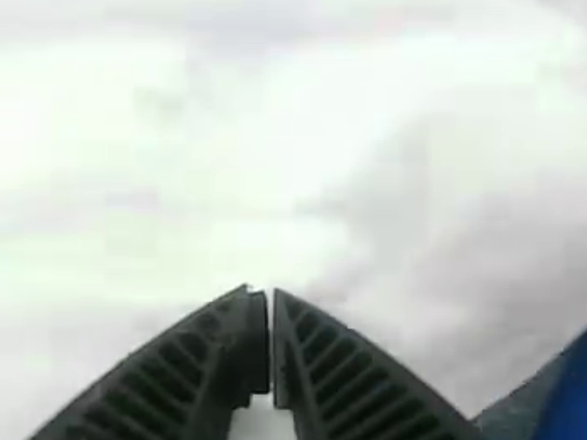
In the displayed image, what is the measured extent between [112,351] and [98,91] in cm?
5.1

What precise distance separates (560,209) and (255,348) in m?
0.06

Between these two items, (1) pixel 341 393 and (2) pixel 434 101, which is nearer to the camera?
(1) pixel 341 393

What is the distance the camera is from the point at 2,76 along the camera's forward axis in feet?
0.49

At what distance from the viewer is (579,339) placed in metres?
0.16

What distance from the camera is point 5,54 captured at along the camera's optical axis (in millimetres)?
150

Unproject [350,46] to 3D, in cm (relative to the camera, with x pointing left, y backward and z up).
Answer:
(-1.1, -14.5, 3.3)

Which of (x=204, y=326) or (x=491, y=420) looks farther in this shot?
(x=491, y=420)

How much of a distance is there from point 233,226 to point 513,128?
0.06 metres

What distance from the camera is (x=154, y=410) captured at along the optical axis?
103mm

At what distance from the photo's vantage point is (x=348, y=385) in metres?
0.11

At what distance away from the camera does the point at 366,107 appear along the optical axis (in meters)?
0.15

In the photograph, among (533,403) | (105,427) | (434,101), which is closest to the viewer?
(105,427)

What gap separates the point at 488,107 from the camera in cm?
14.3

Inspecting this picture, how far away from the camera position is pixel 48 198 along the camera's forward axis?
6.03 inches

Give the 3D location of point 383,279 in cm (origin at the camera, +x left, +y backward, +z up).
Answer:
(-1.7, -14.8, -1.1)

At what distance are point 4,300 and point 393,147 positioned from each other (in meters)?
0.08

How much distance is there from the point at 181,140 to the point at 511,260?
0.226ft

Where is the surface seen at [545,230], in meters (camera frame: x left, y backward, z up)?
(-0.048, -0.145, -0.002)

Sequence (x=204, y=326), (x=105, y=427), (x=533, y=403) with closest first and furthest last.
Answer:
(x=105, y=427) < (x=204, y=326) < (x=533, y=403)

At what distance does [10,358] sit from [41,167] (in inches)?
1.49

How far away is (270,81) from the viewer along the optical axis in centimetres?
14.8
